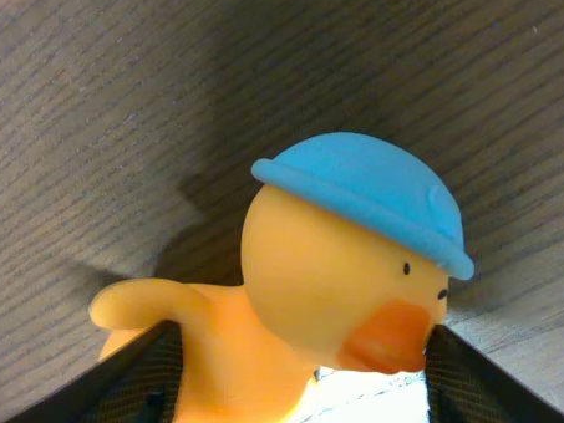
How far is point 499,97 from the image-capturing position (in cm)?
10.6

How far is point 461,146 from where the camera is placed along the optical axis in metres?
0.110

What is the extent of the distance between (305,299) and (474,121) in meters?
0.071

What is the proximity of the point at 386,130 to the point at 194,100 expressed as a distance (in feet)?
0.188

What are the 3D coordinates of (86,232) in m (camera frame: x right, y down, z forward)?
(-0.064, 0.007, 0.135)

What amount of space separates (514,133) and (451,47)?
29 mm

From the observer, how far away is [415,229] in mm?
73

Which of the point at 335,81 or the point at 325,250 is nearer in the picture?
the point at 325,250

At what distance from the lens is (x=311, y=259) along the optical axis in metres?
0.077

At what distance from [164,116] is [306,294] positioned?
7.6 centimetres

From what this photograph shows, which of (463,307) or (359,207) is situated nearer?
(359,207)

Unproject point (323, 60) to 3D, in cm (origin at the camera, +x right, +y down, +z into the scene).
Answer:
(1.2, -4.3, 11.3)

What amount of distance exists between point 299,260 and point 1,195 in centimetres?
11.6

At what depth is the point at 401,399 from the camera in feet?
0.409

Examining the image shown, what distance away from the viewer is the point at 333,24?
4.38 inches

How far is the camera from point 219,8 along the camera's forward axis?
0.116 meters

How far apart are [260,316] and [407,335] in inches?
1.17

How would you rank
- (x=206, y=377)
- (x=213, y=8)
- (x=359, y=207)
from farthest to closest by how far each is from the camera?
1. (x=213, y=8)
2. (x=206, y=377)
3. (x=359, y=207)

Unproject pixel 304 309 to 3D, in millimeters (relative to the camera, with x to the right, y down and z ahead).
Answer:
(5, 19, 79)

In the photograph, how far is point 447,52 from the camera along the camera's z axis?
107mm

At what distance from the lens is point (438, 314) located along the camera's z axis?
8.1cm

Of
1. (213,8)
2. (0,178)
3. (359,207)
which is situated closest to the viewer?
(359,207)

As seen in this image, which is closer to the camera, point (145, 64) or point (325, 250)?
point (325, 250)
